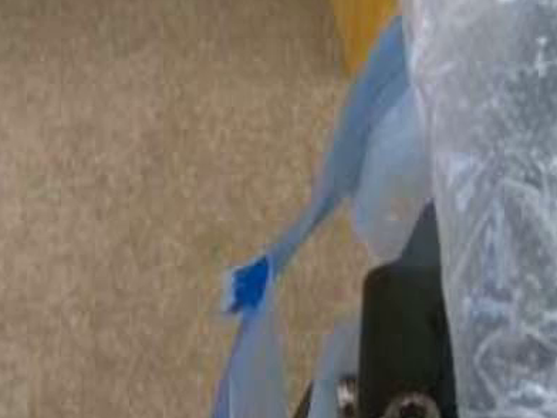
Operator: how far is it the surface at (14, 286) to the surface at (169, 71)
Reply in plain English.
Robot: 21.0 centimeters
Operator: please estimate depth for the surface at (311, 134)
Reply in plain English.
Robot: Roughly 63.1 centimeters from the viewpoint.
Operator: What is the distance between the camera and the surface at (74, 337)? Reply in plain English.
Robot: It's roughly 50.2 centimeters from the lens.
